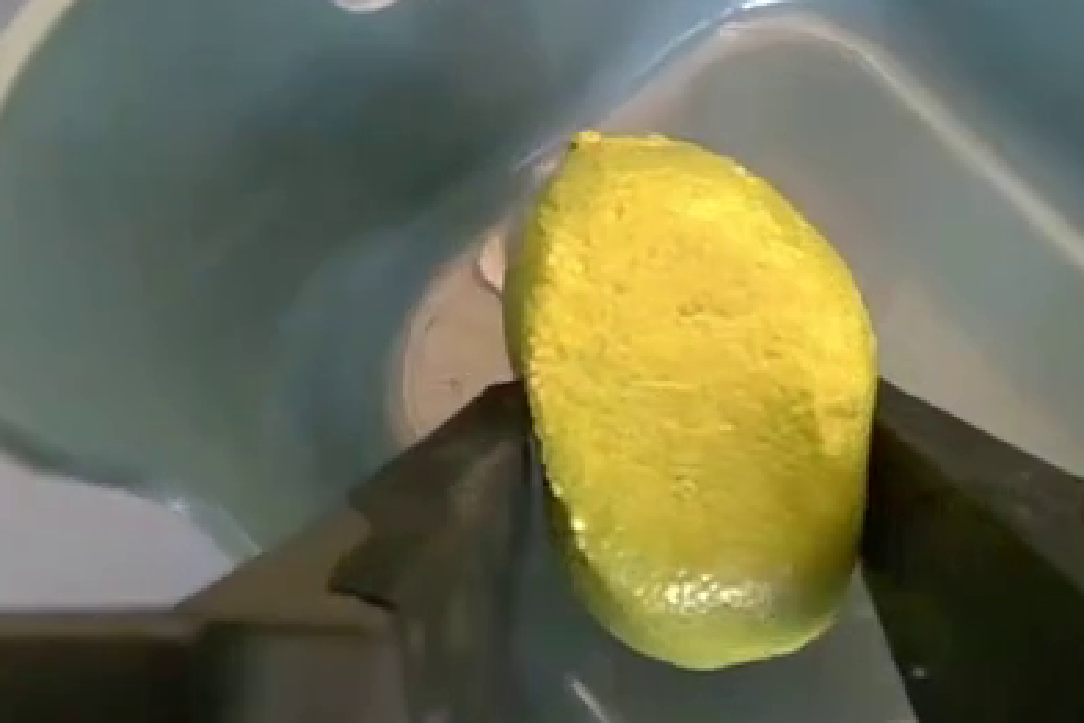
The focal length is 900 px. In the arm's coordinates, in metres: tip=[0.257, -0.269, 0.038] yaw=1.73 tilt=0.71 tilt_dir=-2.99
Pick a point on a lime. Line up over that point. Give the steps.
Lime: pixel (693, 393)
Going straight down, the gripper lands at: (674, 428)
Offset right in the picture ≈ 0.000 m
Offset up in the picture ≈ 0.000 m
Picture right, in the arm's axes = (cos(yaw), sin(yaw)) = (cos(1.73), sin(1.73)) = (-0.159, 0.987)
Picture up, in the arm's axes = (-sin(yaw), cos(yaw)) = (-0.987, -0.159)
Move = offset right × picture right + offset up × picture up = 0.000 × (-0.159, 0.987) + 0.000 × (-0.987, -0.159) = (0.000, 0.000) m
Target = tip + move = (0.257, -0.269) + (0.000, 0.000) = (0.257, -0.269) m
Distance to move = √(0.000² + 0.000²) = 0.000 m
Lined up before the move (within 0.02 m)? 0.000 < 0.02, so yes
